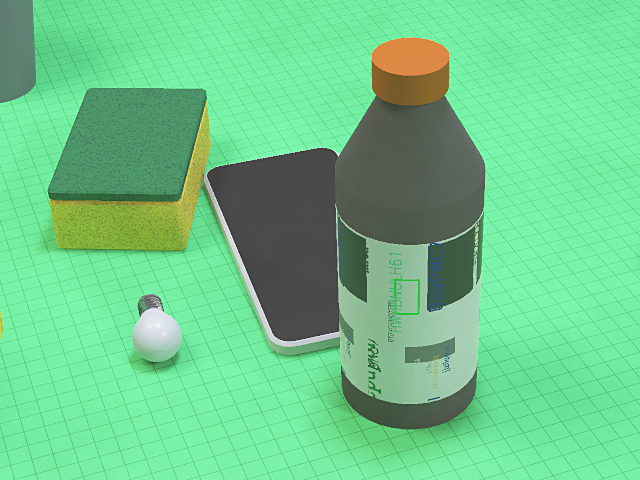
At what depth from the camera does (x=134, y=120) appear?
2.520ft

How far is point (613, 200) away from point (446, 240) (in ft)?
0.721

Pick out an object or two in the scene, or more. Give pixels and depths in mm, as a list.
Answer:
- bulb (155, 331): 650 mm
- bottle (409, 245): 564 mm

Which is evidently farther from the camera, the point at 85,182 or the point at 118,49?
the point at 118,49

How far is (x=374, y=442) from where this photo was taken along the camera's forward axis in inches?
24.30

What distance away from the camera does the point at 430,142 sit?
55.2 centimetres

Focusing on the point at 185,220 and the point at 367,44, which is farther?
the point at 367,44

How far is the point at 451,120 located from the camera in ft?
1.832

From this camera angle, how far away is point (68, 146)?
749 mm

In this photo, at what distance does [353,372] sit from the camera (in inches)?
24.44

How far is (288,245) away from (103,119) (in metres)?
0.131

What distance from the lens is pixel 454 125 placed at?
0.560 m

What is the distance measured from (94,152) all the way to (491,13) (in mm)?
315

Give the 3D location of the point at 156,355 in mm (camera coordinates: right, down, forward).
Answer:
(-75, 53, 653)

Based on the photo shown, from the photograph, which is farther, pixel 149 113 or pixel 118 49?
pixel 118 49

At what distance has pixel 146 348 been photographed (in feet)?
2.137

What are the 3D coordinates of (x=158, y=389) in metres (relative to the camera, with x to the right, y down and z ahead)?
(-0.073, 0.068, 0.649)

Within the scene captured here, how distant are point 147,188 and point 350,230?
172 mm
